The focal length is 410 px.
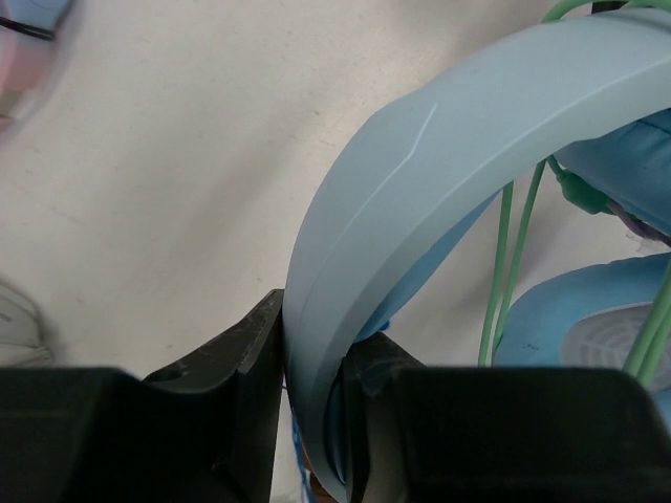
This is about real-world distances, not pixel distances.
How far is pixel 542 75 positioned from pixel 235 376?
7.5 centimetres

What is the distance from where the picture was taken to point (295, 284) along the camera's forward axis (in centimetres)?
10.1

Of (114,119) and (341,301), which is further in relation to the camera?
(114,119)

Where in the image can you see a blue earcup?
(598, 315)

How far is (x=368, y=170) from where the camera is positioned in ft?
0.28

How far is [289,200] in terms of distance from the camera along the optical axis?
311mm

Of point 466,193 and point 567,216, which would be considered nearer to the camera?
point 466,193

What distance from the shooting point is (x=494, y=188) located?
0.07 meters

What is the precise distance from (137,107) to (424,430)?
0.33 m

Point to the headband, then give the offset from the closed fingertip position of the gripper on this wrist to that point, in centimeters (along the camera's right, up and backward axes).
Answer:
(419,178), offset (2.2, 3.1, 7.5)

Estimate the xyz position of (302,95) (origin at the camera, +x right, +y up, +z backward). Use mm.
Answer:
(-18, 116, -298)

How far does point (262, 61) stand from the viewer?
29.5 cm

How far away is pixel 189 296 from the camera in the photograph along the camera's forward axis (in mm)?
328

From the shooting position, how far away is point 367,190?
0.08m

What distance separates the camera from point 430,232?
7.3 cm

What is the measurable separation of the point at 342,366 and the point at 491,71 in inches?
2.71

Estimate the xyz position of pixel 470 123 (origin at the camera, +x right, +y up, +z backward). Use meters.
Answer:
(0.025, 0.023, -0.072)

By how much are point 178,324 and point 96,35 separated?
0.23 m

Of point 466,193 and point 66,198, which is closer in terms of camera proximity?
point 466,193
